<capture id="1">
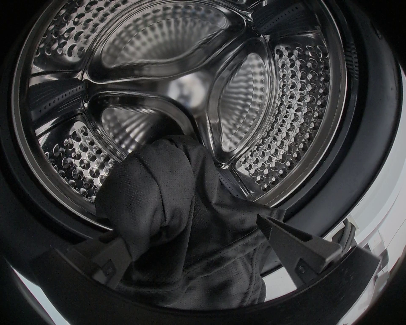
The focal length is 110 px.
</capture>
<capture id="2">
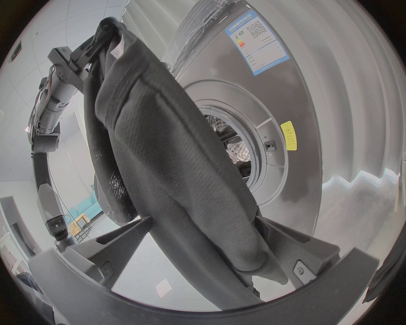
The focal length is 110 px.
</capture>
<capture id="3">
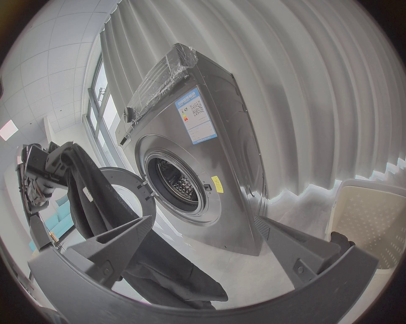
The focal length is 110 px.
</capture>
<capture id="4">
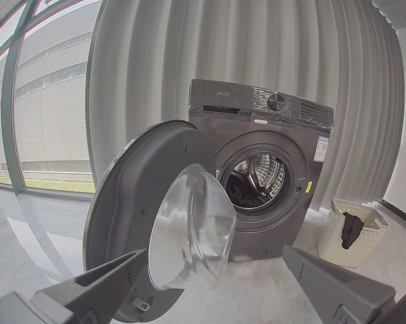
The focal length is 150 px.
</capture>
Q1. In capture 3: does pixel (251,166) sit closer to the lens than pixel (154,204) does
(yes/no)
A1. yes

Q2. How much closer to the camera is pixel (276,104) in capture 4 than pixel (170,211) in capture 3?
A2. 136 mm

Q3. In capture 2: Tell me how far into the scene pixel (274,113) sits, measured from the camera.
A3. approx. 164 mm

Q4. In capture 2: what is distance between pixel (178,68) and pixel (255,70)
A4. approx. 204 mm

